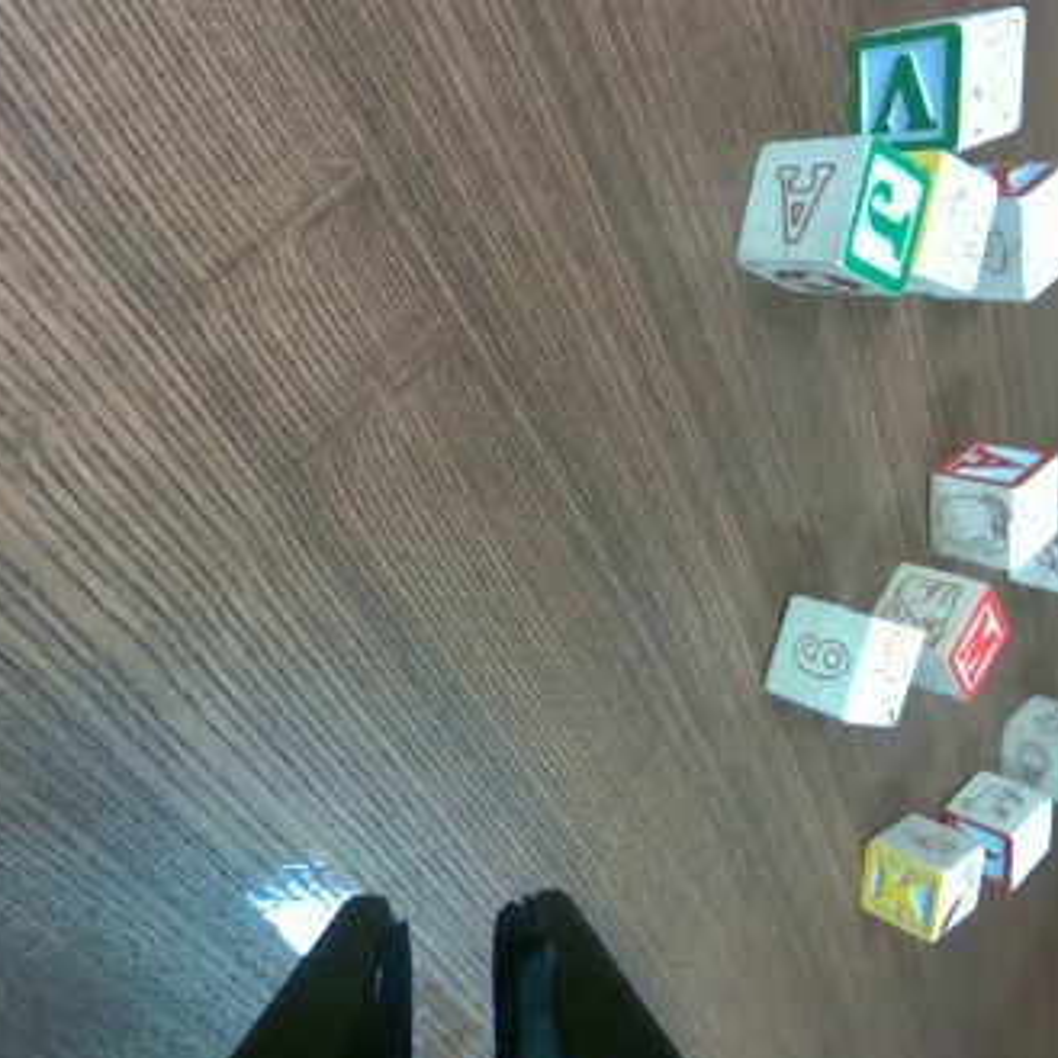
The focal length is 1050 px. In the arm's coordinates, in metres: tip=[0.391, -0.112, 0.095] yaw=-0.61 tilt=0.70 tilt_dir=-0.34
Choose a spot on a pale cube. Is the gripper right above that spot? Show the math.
Pale cube: at (937, 599)
Spot straight below the gripper: (58, 639)
Offset right in the image ≈ 0.260 m
Offset up in the image ≈ -0.038 m (measured parallel to the ground, though from here the point appears above the landing spot)
Image right, in the arm's axes = (cos(yaw), sin(yaw)) = (cos(-0.61), sin(-0.61)) = (0.820, -0.573)
Image up, in the arm's axes = (-sin(yaw), cos(yaw)) = (0.573, 0.820)
Move = offset right · image right + offset up · image up = 0.260 · (0.820, -0.573) + (-0.038) · (0.573, 0.820) = (0.191, -0.180) m
New position = tip + move = (0.391, -0.112) + (0.191, -0.180) = (0.582, -0.292) m
Length of the move = √(0.191² + (-0.180)²) = 0.262 m
Lined up (within 0.02 m)? 0.262 ≥ 0.02, so no
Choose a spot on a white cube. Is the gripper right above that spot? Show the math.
White cube: at (844, 654)
Spot straight below the gripper: (58, 639)
Offset right in the image ≈ 0.205 m
Offset up in the image ≈ -0.042 m
Image right, in the arm's axes = (cos(yaw), sin(yaw)) = (cos(-0.61), sin(-0.61)) = (0.820, -0.573)
Image up, in the arm's axes = (-sin(yaw), cos(yaw)) = (0.573, 0.820)
Move = offset right · image right + offset up · image up = 0.205 · (0.820, -0.573) + (-0.042) · (0.573, 0.820) = (0.144, -0.152) m
New position = tip + move = (0.391, -0.112) + (0.144, -0.152) = (0.535, -0.264) m
Length of the move = √(0.144² + (-0.152)²) = 0.209 m
Lined up (within 0.02 m)? 0.209 ≥ 0.02, so no
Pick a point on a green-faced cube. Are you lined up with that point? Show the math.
Green-faced cube: at (837, 191)
Spot straight below the gripper: (58, 639)
Offset right in the image ≈ 0.175 m
Offset up in the image ≈ 0.078 m
Image right, in the arm's axes = (cos(yaw), sin(yaw)) = (cos(-0.61), sin(-0.61)) = (0.820, -0.573)
Image up, in the arm's axes = (-sin(yaw), cos(yaw)) = (0.573, 0.820)
Move = offset right · image right + offset up · image up = 0.175 · (0.820, -0.573) + 0.078 · (0.573, 0.820) = (0.188, -0.036) m
New position = tip + move = (0.391, -0.112) + (0.188, -0.036) = (0.579, -0.148) m
Length of the move = √(0.188² + (-0.036)²) = 0.191 m
Lined up (within 0.02 m)? 0.191 ≥ 0.02, so no
